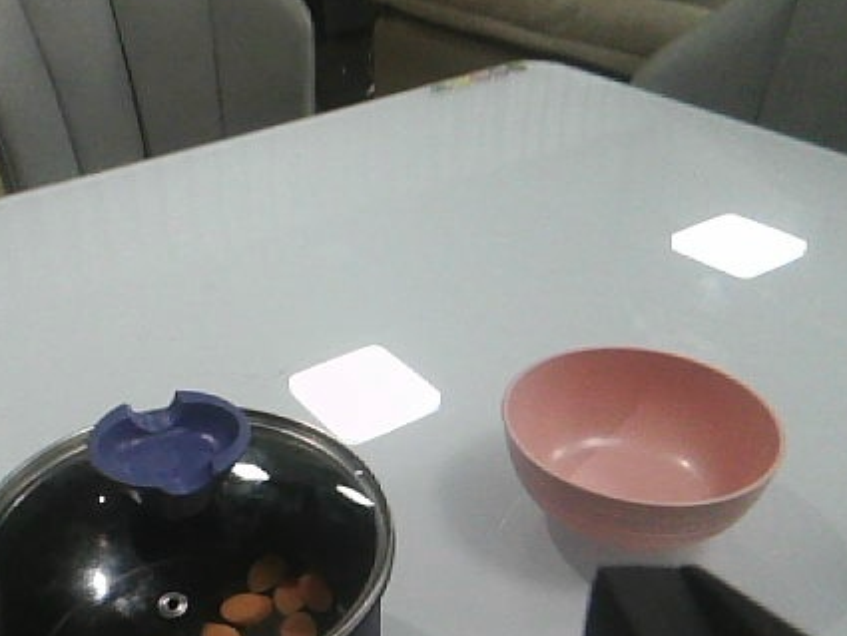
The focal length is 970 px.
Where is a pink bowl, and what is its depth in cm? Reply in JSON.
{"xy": [642, 447], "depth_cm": 54.5}
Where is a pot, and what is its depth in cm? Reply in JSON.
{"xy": [190, 551], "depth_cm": 49.4}
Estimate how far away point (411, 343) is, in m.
0.669
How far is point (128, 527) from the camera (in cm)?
47.2
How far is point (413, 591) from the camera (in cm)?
47.6
